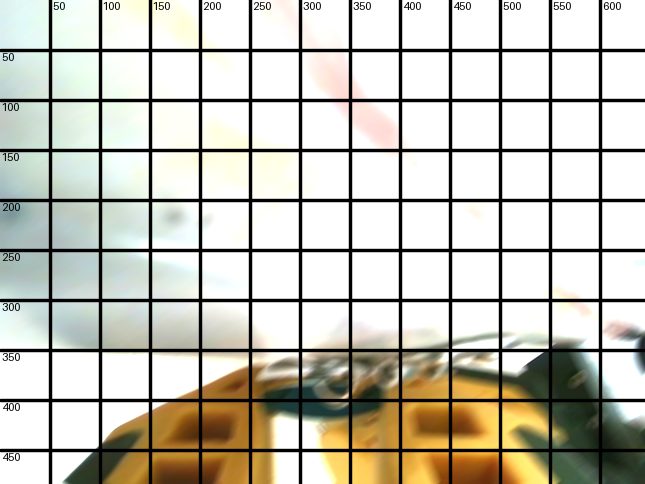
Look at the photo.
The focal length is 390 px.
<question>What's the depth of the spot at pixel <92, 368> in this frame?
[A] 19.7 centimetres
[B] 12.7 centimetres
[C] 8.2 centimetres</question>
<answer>B</answer>
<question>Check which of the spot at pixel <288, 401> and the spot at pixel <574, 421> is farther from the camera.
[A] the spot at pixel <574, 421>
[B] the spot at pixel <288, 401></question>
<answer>A</answer>
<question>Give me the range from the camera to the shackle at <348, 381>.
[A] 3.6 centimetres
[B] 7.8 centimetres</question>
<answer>B</answer>
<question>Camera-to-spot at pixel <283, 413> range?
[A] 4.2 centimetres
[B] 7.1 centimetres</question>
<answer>B</answer>
